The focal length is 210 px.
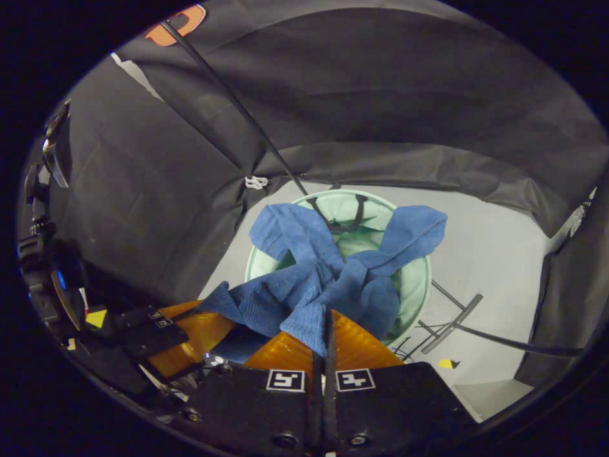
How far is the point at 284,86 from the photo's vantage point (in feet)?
1.68

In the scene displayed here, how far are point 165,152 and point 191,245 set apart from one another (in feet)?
2.13

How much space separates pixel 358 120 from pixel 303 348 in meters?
0.75

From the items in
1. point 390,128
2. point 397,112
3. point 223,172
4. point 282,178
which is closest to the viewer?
point 397,112

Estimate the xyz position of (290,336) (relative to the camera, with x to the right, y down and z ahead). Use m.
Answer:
(-0.010, 0.075, 0.111)

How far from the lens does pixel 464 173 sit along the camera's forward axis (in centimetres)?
58.9

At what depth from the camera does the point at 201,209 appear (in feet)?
3.41

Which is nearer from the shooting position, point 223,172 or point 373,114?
point 373,114

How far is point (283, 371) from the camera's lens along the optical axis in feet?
0.22

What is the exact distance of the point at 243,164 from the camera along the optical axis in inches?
35.80

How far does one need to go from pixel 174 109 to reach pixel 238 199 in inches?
24.43

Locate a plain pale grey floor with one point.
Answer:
(506,254)

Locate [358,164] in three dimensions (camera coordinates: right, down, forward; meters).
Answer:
(0.226, -0.312, 0.818)

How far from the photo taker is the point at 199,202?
100.7 centimetres

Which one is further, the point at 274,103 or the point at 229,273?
the point at 229,273

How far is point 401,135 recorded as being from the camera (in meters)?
0.62

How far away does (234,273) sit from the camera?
0.97m

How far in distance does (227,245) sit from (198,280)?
0.34 meters
